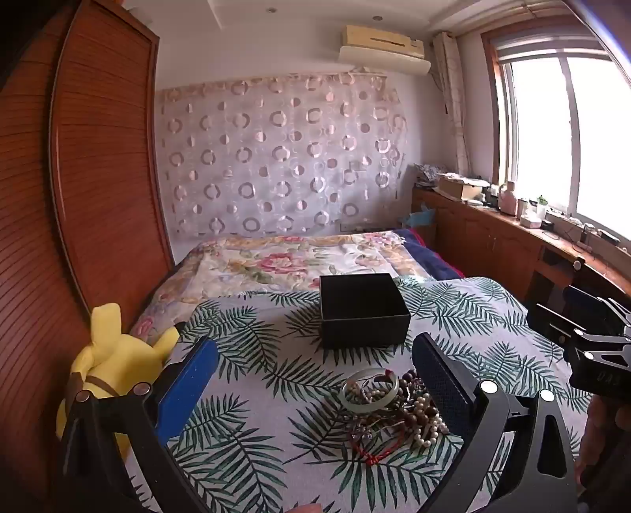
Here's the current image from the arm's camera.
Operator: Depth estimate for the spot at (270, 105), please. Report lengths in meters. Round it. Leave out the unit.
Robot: 1.73
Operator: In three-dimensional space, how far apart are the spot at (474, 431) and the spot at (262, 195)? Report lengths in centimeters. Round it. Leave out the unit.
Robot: 220
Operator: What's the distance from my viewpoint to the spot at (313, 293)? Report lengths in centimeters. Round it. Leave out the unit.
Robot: 48
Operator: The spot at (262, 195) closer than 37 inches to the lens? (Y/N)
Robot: N
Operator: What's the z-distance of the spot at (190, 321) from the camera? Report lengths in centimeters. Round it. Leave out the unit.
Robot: 41
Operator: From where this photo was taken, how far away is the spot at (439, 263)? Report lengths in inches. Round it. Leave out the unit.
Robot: 46
